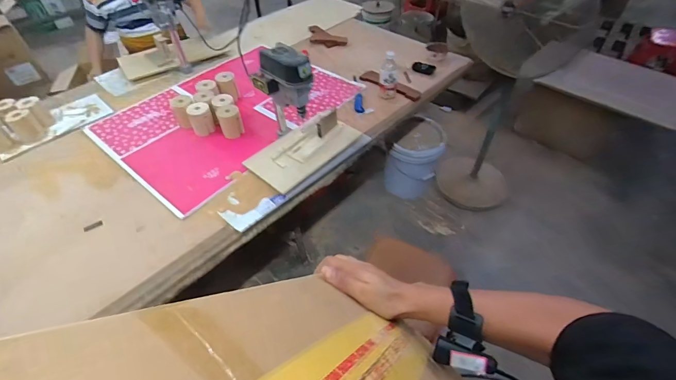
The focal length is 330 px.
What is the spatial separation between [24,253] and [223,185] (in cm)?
55.6

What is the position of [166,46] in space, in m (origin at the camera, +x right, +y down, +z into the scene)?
(-0.799, -0.667, 1.542)

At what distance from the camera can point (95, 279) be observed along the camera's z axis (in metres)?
0.853

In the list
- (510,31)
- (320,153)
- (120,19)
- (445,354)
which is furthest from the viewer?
(120,19)

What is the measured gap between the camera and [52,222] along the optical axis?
0.995 metres

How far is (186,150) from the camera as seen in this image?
1181 mm

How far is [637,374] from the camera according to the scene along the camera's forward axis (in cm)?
26.1

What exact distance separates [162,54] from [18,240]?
0.990 meters

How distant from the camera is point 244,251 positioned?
1.529m

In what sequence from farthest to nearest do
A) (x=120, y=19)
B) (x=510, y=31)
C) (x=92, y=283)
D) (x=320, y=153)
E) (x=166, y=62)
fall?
(x=120, y=19)
(x=166, y=62)
(x=510, y=31)
(x=320, y=153)
(x=92, y=283)

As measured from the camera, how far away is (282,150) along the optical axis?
3.678ft

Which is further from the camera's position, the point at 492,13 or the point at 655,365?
the point at 492,13

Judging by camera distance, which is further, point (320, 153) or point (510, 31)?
point (510, 31)

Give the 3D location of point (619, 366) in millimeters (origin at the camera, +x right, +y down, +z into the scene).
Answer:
(234, 147, 276)

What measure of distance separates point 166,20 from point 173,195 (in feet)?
2.652

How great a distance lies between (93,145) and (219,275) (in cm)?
70.2

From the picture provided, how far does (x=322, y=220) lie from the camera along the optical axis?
1699mm

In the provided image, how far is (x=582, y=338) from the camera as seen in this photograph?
0.313 m

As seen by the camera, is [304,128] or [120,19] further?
[120,19]

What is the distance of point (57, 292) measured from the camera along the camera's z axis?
0.830 metres

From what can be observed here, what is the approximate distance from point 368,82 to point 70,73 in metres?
1.648

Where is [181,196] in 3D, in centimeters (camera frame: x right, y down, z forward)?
(-49.0, 2.0, 103.7)

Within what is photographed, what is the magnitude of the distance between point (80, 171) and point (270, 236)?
2.536ft
